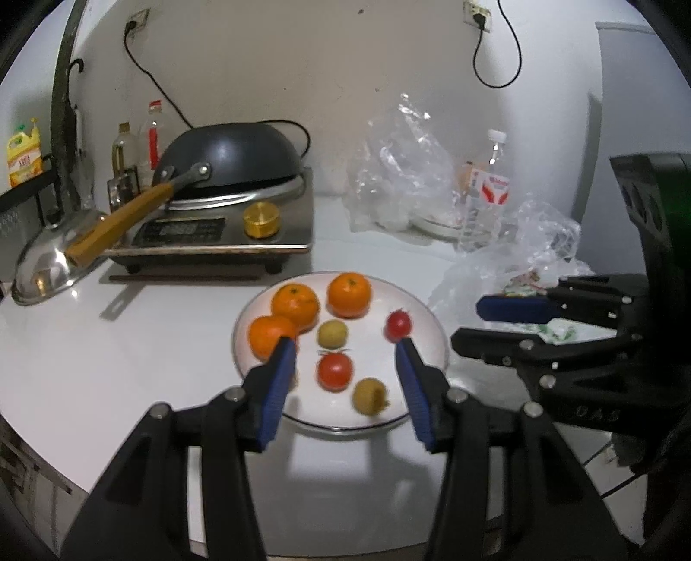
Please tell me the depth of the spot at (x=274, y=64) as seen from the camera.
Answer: 47.4 cm.
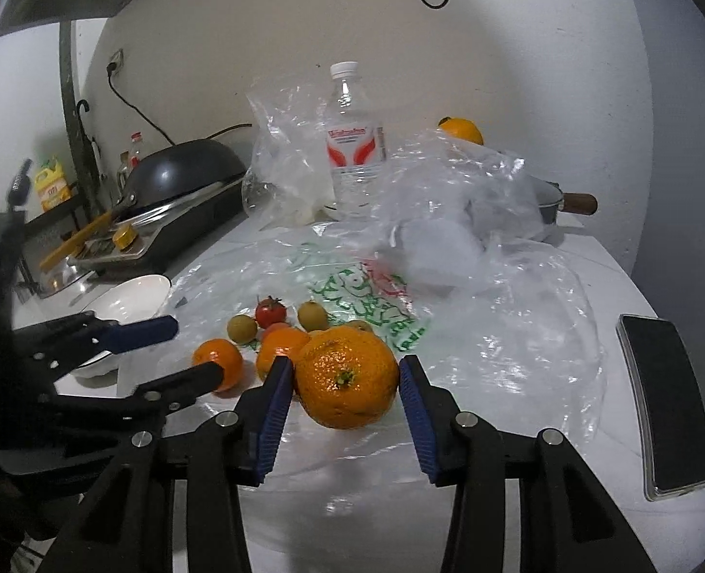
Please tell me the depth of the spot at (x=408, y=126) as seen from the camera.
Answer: 54.9 cm.
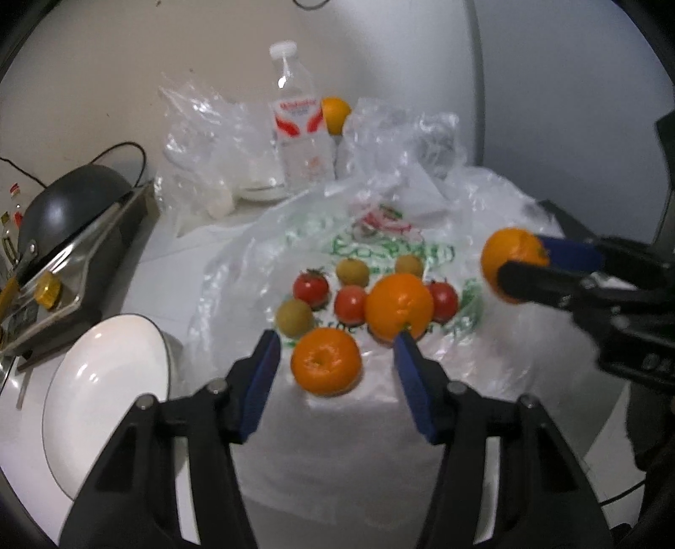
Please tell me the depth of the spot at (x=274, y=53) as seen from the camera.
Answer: 20.3 cm.
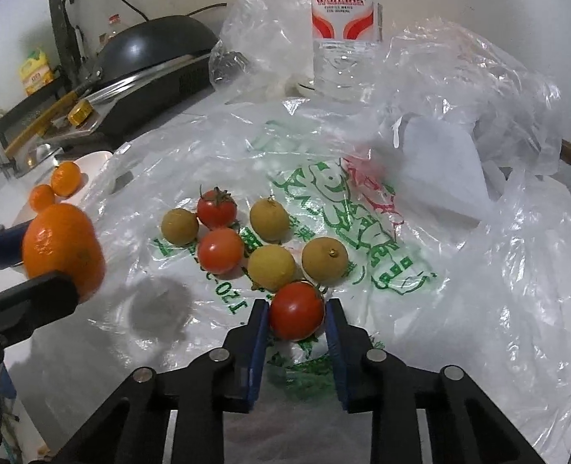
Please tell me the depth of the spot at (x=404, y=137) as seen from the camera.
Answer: 11.9 cm.
